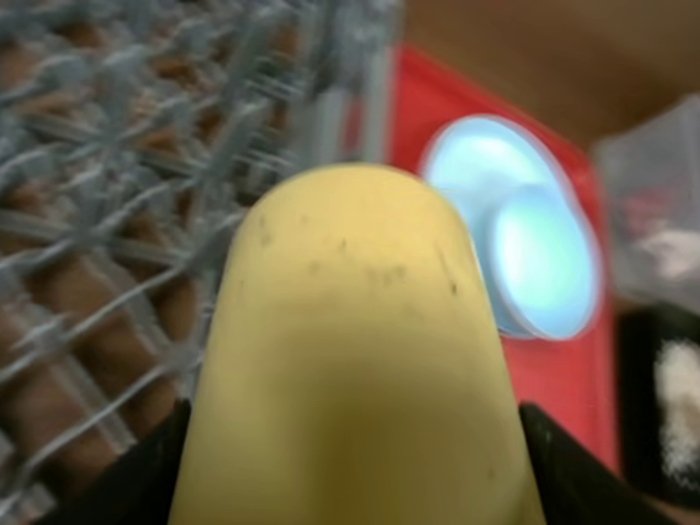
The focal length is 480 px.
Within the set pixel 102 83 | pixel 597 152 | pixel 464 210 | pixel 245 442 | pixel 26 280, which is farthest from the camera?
pixel 597 152

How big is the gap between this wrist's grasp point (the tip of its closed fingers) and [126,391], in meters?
0.163

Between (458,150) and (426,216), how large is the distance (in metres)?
0.306

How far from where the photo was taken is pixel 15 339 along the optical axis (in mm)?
218

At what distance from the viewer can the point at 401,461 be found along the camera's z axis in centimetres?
6.5

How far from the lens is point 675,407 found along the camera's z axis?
477 mm

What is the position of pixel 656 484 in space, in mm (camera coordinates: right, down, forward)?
(278, 201, 416)

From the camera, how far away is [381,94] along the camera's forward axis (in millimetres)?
231

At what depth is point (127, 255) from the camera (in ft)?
0.784

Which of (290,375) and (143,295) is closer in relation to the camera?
(290,375)

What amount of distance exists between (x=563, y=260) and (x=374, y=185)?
34.3 centimetres

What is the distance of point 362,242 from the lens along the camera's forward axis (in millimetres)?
80

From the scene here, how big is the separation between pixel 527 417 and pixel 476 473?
0.022 m

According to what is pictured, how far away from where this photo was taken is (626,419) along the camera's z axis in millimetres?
429

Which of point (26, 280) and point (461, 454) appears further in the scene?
point (26, 280)

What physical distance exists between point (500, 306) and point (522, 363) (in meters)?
0.081

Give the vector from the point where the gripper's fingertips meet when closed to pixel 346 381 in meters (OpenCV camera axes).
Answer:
(-0.002, -0.017, -0.027)

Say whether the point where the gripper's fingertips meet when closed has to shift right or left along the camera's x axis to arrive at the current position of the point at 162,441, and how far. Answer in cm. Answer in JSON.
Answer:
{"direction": "left", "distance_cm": 3.1}

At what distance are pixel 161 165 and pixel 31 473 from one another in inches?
6.16

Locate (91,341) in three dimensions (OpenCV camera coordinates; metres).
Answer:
(-0.127, 0.039, 0.233)

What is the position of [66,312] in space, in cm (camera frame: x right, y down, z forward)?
(-13.6, 2.4, 22.8)

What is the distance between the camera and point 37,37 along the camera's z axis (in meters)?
0.241

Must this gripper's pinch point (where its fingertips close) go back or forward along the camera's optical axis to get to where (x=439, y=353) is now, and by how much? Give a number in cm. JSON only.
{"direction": "back", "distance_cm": 2.2}

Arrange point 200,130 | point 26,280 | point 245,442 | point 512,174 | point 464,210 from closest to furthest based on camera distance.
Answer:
point 245,442 < point 26,280 < point 200,130 < point 464,210 < point 512,174

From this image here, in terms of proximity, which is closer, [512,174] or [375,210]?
[375,210]

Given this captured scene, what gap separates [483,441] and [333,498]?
24mm

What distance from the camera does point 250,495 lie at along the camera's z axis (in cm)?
6.4
